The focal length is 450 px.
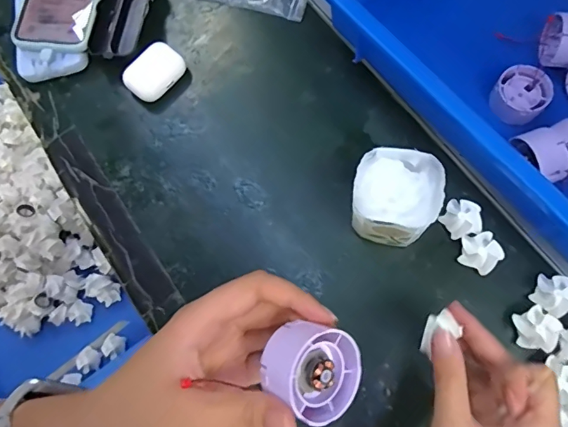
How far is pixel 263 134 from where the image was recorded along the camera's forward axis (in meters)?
0.43

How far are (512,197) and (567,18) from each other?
0.545 feet

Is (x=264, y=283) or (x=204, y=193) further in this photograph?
(x=204, y=193)

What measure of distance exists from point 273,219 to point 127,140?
0.17 metres

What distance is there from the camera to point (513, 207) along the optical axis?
0.38 metres

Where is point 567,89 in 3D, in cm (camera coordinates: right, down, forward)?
(26.2, -11.5, 40.0)

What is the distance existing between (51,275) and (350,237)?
472 millimetres

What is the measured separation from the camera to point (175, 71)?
0.45m

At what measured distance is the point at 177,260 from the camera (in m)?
0.41

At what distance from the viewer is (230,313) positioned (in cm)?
24.6

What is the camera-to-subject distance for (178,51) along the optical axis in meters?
0.47

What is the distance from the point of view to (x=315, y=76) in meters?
0.44

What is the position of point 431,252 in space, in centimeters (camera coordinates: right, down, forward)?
(12.8, 3.3, 38.5)

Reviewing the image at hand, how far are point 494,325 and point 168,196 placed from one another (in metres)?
0.31

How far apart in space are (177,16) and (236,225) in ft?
0.80

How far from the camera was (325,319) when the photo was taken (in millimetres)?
240

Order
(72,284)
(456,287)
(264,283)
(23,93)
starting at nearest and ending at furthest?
(264,283)
(456,287)
(23,93)
(72,284)

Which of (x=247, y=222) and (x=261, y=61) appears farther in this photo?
(x=261, y=61)

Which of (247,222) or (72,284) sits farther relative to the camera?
(72,284)

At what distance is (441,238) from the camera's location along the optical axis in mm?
385

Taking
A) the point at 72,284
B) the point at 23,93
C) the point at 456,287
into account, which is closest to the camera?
the point at 456,287

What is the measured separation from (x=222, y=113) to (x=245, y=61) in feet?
0.20

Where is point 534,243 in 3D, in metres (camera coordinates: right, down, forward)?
(0.212, 0.024, 0.371)
